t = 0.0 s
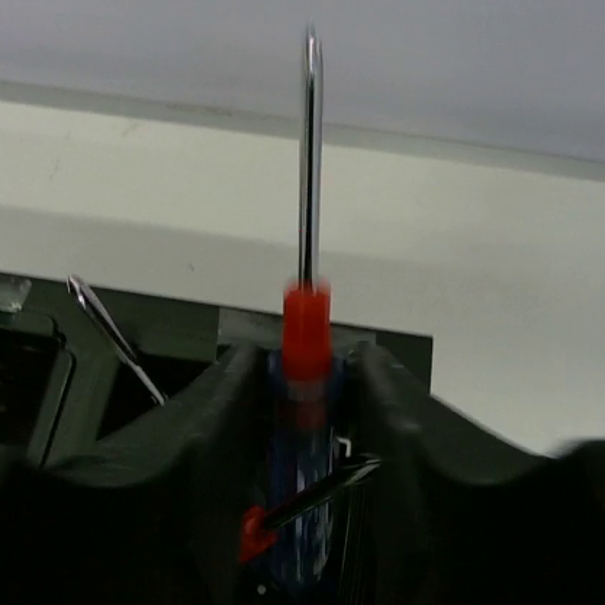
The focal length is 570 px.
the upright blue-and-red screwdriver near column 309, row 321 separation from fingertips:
1.2 inches
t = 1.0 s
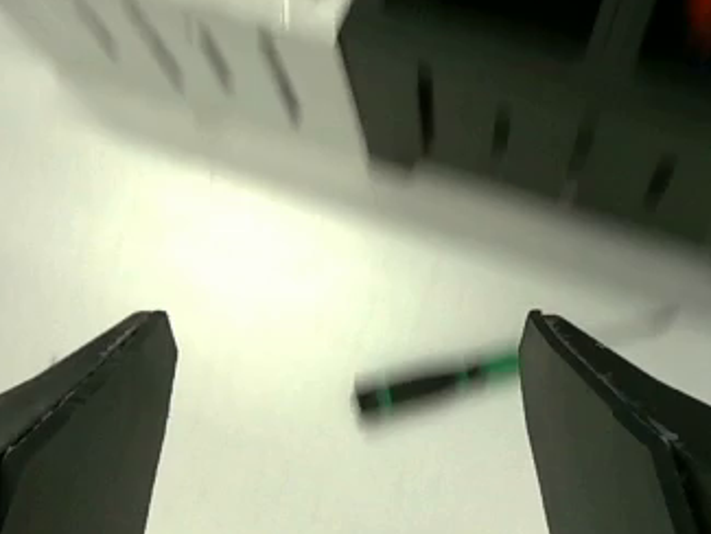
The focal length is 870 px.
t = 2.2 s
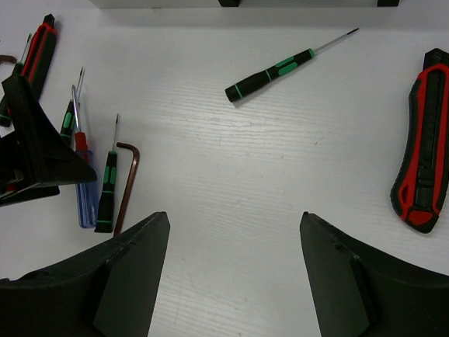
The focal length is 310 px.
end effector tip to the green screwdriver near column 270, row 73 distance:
8.3 inches
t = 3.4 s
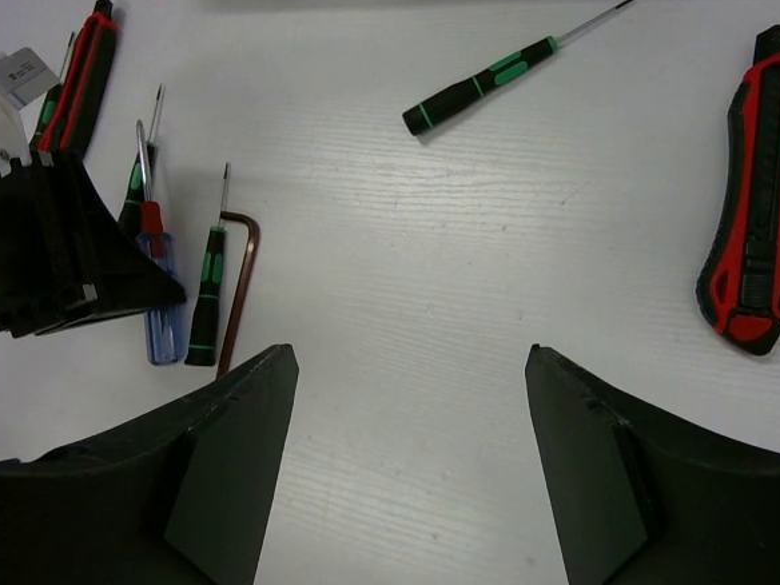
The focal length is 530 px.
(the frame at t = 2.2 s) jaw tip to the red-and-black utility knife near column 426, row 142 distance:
7.9 inches
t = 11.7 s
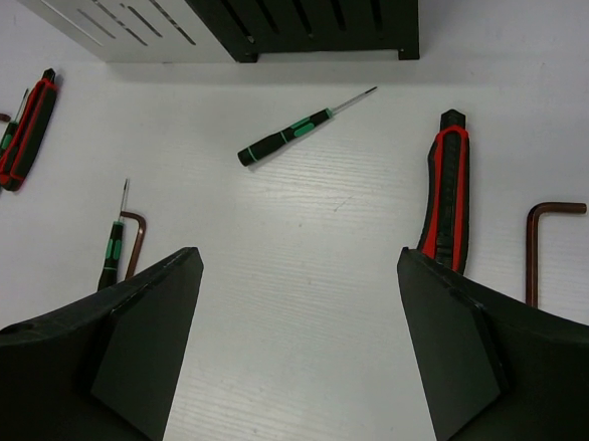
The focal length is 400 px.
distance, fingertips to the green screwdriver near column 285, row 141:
9.6 inches
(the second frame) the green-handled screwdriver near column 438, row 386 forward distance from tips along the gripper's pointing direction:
4.3 inches
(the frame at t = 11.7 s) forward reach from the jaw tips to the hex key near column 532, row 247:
3.5 inches
